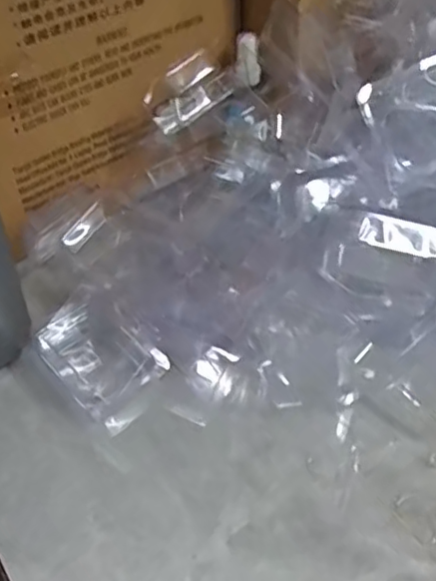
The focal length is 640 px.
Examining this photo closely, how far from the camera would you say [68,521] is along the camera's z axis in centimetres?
38.6

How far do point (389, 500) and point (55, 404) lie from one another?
0.745 feet

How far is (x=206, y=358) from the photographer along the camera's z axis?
46.9 cm

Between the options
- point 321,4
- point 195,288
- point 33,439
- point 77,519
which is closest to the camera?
point 77,519

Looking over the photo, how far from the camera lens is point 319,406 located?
43.6 centimetres

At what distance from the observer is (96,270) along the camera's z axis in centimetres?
55.4

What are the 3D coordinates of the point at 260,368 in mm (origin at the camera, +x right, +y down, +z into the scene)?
(29, 55, 460)

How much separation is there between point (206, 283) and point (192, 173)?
136 millimetres

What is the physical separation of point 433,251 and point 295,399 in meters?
0.136

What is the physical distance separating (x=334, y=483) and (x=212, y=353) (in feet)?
0.404

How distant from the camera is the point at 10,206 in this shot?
21.45 inches

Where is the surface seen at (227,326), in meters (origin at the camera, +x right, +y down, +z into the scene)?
(0.007, 0.027, 0.478)

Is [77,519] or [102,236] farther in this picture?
[102,236]

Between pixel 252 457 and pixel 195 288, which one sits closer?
pixel 252 457

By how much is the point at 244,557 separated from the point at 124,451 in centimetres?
10.2

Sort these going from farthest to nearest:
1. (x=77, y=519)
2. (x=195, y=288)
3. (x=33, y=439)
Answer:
(x=195, y=288)
(x=33, y=439)
(x=77, y=519)

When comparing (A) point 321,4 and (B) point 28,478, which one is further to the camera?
(A) point 321,4

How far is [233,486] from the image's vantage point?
40.2 centimetres

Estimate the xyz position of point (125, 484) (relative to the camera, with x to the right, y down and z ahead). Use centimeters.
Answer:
(-5.9, 12.2, 40.5)

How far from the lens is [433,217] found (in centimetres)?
46.3

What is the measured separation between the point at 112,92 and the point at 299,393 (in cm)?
30.6

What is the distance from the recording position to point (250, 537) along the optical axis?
1.248 feet

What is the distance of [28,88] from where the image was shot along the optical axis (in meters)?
0.492
